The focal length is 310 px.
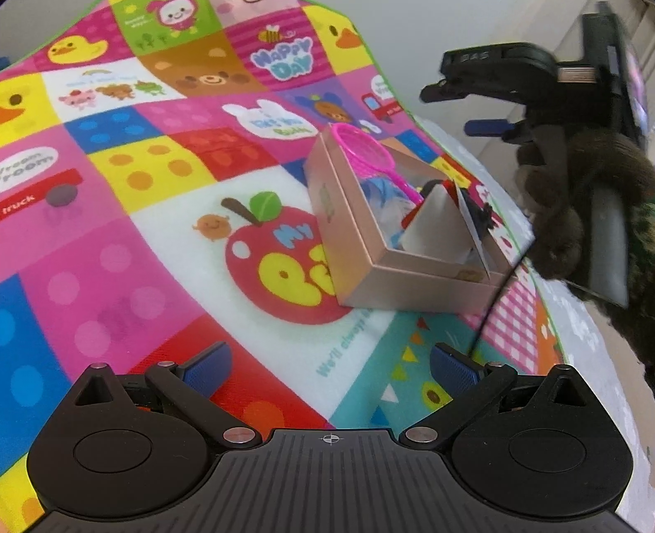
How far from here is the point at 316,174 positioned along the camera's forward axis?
1.063 ft

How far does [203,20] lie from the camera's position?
0.45 m

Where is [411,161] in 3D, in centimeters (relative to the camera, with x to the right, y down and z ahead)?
(11.2, -14.2, 39.0)

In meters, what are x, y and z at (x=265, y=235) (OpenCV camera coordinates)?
(-0.053, -0.026, 0.258)

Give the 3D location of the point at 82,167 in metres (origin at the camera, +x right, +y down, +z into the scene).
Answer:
(-0.218, -0.089, 0.202)

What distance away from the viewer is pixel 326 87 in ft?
1.98

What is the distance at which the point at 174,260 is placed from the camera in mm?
198

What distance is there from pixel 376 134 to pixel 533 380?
59.6 centimetres

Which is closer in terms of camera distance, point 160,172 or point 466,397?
point 466,397

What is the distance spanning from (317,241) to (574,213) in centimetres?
21.6

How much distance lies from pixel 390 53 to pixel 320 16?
1.989ft

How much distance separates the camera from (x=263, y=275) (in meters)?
0.23

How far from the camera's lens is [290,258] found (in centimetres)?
25.6

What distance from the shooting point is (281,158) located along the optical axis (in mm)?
358

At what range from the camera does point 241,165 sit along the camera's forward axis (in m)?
0.31

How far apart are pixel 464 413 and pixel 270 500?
0.05 metres

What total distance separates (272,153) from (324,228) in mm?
138

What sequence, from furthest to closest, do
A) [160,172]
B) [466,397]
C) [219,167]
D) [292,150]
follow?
[292,150]
[219,167]
[160,172]
[466,397]

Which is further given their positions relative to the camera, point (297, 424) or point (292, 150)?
point (292, 150)

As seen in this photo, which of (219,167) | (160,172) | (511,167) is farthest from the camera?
(511,167)

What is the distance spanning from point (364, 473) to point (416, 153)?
67.7 centimetres

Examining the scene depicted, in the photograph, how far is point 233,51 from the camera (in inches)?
19.59
